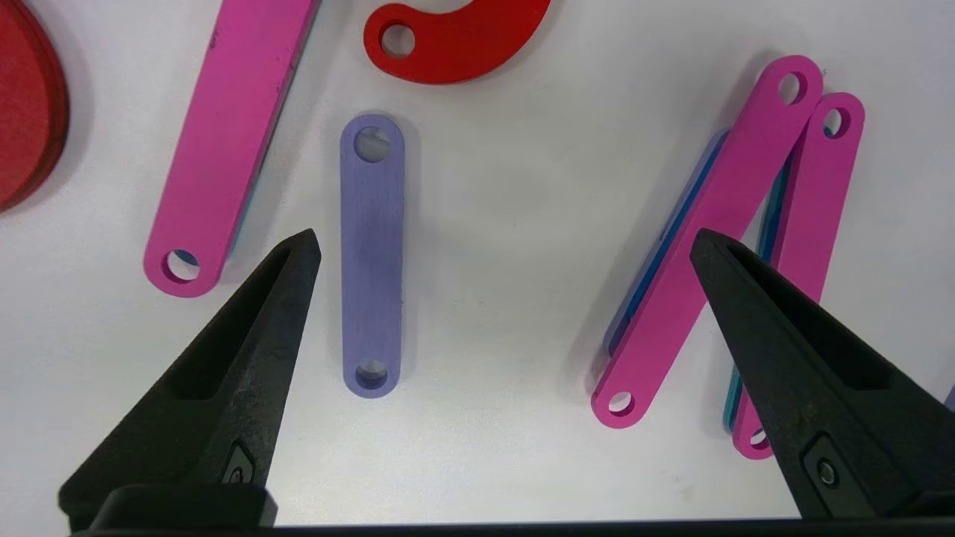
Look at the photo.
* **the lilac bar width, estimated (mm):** 18
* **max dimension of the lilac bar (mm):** 87
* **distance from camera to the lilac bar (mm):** 143
